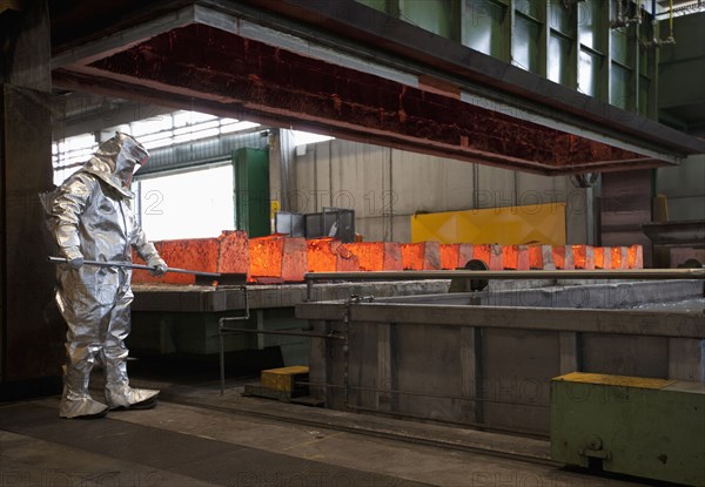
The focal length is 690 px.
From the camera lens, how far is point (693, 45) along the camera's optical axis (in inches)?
552

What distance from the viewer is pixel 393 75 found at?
24.5 ft

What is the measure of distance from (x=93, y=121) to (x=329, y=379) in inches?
779

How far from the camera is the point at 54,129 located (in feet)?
20.1

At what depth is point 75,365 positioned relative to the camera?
5066 millimetres

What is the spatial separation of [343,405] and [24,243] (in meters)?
3.00

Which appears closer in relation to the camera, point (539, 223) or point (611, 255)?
point (611, 255)

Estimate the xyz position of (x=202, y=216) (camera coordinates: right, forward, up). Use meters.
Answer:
(-5.28, 24.34, 0.95)

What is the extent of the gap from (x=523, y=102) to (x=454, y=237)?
10.7 m

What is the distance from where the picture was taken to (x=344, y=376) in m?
5.30

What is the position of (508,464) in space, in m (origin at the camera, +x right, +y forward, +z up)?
(0.84, 3.73, -1.19)

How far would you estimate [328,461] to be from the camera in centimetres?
383

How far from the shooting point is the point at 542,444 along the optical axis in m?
4.12

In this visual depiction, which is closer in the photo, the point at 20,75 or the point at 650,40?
the point at 20,75

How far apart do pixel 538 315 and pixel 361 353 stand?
4.91 ft

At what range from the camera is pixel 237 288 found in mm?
6832

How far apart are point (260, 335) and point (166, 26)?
310cm

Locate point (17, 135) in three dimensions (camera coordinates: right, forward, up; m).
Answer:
(-2.83, 5.83, 0.91)

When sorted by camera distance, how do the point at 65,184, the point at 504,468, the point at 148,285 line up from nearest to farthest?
the point at 504,468
the point at 65,184
the point at 148,285

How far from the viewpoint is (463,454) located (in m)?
3.92

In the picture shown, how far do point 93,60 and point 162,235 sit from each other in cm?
1874

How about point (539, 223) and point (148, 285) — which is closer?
point (148, 285)

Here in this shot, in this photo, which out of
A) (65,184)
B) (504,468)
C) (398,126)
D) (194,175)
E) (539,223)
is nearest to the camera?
(504,468)
